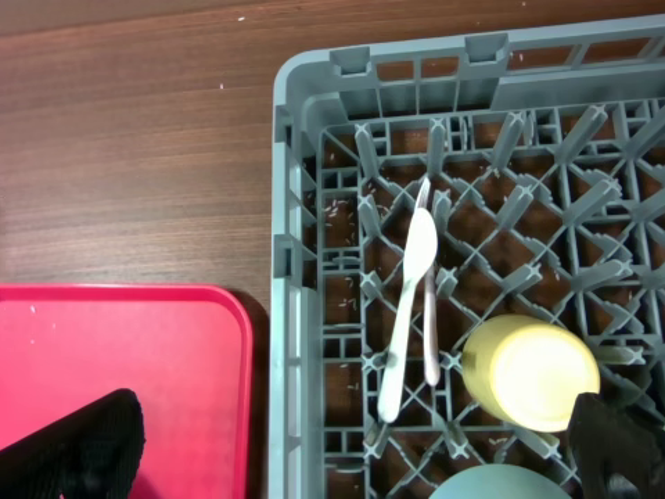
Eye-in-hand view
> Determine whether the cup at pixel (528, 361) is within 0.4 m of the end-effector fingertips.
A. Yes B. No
A
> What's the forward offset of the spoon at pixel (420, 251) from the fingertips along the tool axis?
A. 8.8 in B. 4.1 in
A
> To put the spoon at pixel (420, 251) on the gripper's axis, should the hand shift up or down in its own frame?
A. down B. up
A
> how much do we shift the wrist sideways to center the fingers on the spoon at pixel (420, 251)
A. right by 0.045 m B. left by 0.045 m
A
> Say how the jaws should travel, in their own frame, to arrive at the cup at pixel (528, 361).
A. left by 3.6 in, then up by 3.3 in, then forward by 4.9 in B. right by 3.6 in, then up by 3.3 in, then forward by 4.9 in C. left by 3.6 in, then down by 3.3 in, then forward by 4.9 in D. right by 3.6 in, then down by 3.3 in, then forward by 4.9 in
D
